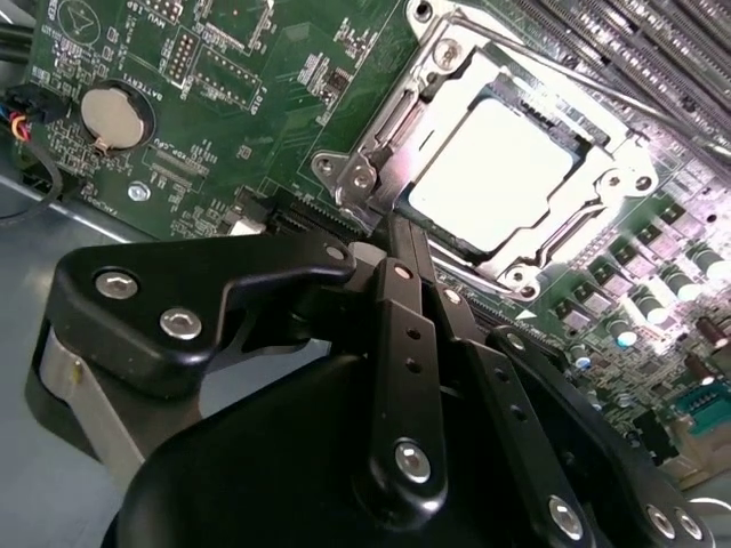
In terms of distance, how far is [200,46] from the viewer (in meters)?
0.137

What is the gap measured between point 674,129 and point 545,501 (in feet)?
0.437

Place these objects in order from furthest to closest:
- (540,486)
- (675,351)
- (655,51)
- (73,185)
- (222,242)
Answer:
(675,351) → (73,185) → (655,51) → (222,242) → (540,486)

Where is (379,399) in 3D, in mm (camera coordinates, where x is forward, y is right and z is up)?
(71, 3, -20)

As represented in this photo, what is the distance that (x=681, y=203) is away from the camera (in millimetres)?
157

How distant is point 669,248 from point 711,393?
0.090 metres

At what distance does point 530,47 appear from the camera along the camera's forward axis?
13.1cm

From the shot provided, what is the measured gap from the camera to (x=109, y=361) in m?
0.069

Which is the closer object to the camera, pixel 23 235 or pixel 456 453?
pixel 456 453

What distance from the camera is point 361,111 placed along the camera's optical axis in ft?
0.478

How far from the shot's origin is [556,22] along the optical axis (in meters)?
0.127

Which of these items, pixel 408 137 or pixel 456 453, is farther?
pixel 408 137

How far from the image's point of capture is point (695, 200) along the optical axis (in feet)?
0.514

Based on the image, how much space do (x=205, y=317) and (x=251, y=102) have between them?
0.094 m

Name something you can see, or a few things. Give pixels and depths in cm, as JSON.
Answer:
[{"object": "socket", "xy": [484, 171], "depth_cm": 14.6}]

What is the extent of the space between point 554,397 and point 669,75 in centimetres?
10.5

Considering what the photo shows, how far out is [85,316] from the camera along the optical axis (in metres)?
0.067

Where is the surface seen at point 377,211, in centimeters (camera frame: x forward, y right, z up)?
(15.9, 0.5, 2.1)
